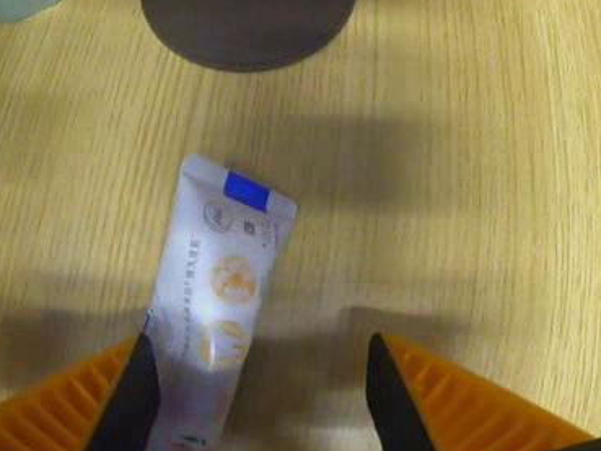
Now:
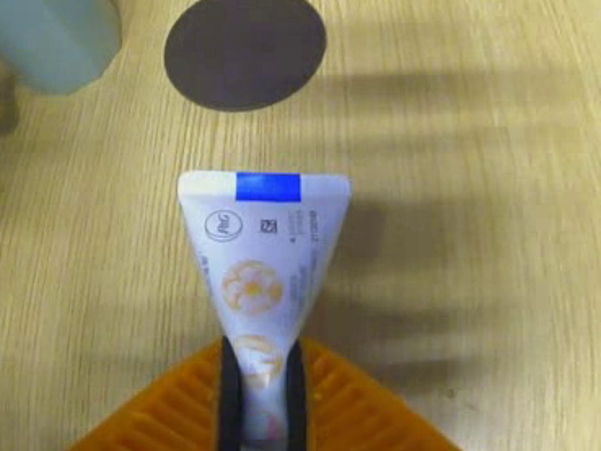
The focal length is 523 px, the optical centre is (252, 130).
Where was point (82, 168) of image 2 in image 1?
[13, 124]
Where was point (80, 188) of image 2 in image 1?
[8, 151]
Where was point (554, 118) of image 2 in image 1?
out of view
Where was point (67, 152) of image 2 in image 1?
out of view
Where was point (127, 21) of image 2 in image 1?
out of view
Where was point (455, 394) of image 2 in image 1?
out of view
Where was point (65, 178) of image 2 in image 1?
out of view
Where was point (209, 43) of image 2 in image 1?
out of view
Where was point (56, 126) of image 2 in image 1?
out of view
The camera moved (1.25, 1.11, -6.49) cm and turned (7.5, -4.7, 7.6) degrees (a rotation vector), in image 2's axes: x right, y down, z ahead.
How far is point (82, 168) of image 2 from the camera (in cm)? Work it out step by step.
Same point in image 1: (13, 124)
Lens distortion: too large to triangulate
Estimated depth ~ 25.5 cm
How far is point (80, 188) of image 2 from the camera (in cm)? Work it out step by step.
Same point in image 1: (8, 151)
Lens distortion: too large to triangulate
Estimated depth ~ 24.9 cm
